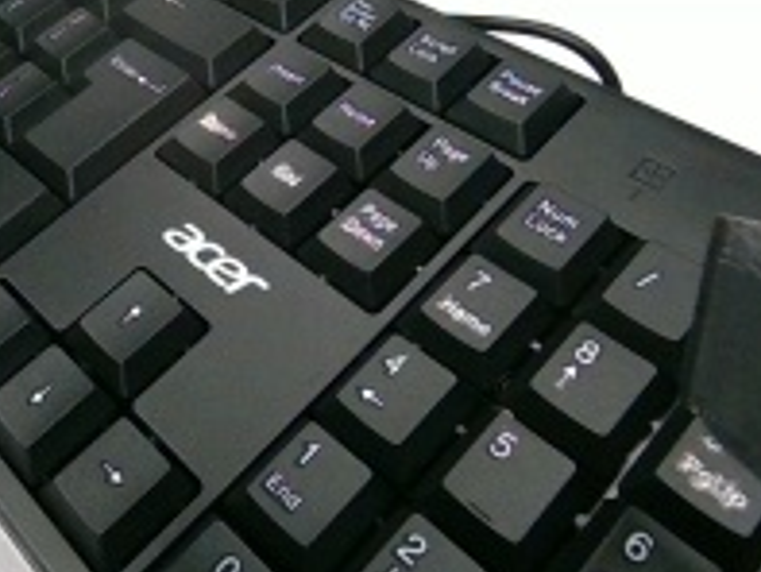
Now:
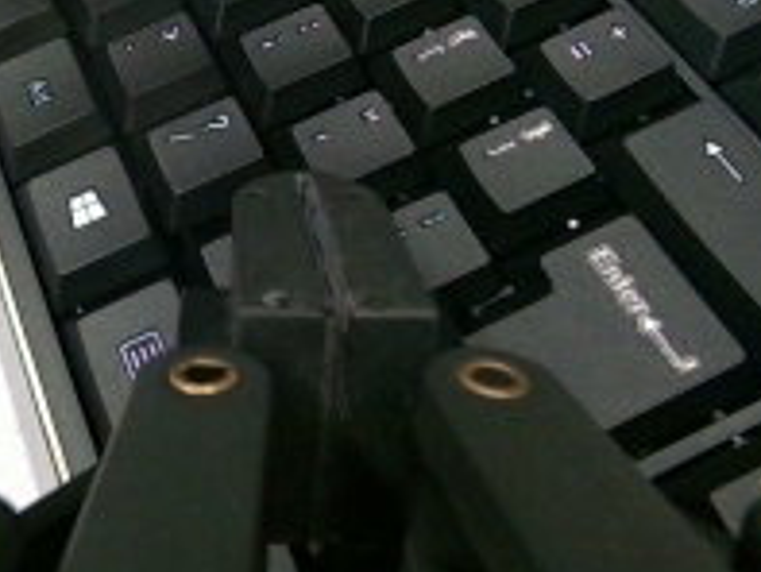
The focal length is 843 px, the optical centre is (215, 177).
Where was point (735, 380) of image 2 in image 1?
[192, 89]
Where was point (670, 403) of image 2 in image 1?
[158, 108]
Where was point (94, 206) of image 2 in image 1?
out of view
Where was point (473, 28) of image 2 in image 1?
out of view
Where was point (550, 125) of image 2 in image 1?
[86, 14]
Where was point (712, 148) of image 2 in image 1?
out of view
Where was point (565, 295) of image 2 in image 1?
[100, 82]
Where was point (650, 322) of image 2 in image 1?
[145, 78]
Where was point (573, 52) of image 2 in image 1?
out of view
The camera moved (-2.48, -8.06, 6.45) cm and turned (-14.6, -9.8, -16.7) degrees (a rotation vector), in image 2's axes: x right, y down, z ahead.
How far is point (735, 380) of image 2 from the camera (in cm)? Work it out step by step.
Same point in image 1: (192, 89)
Lens distortion: small
Without the rotation = (192, 89) rotated by (14.6, 9.8, 16.7) degrees = (400, -120)
Shift in y = -120 - 380 = -500 px
Pixels from centre = -120 - 177 = -297 px
Depth = (focal length * move down - pixels from centre * move ahead) / shift = (843 * (-8.06) - (-297) * 6.45) / (-500) = (-6794.58 - (-1915.65)) / (-500) = -4878.93 / (-500) = 9.8 cm
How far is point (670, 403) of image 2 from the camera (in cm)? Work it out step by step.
Same point in image 1: (158, 108)
Lens distortion: small
Without the rotation = (158, 108) rotated by (14.6, 9.8, 16.7) degrees = (359, -109)
Shift in y = -109 - 403 = -512 px
Pixels from centre = -109 - 177 = -286 px
Depth = (focal length * move down - pixels from centre * move ahead) / shift = (843 * (-8.06) - (-286) * 6.45) / (-512) = (-6794.58 - (-1844.7)) / (-512) = -4949.88 / (-512) = 9.7 cm
